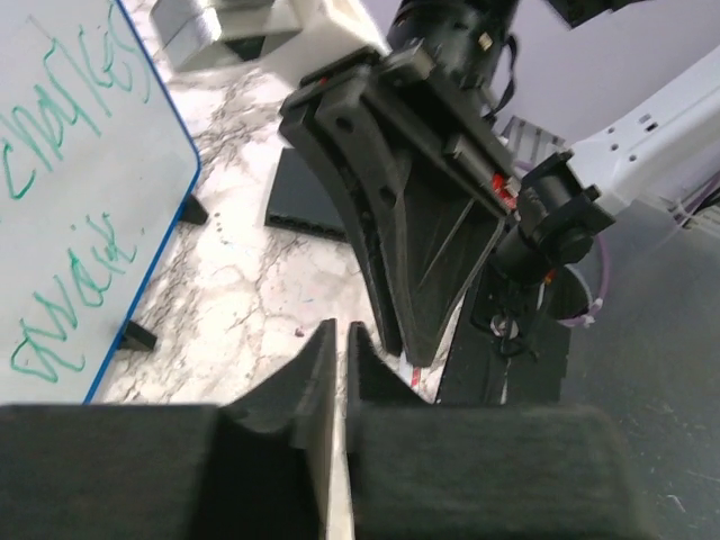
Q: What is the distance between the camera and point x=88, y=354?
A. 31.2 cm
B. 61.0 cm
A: A.
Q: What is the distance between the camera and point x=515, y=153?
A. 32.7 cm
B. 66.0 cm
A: B.
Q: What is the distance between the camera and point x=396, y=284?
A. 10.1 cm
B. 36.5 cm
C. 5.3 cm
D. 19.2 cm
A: D.
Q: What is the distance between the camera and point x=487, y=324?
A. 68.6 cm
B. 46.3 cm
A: B.
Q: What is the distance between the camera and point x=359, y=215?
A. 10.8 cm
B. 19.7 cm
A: B.
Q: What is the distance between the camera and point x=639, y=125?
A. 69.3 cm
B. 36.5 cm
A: B.
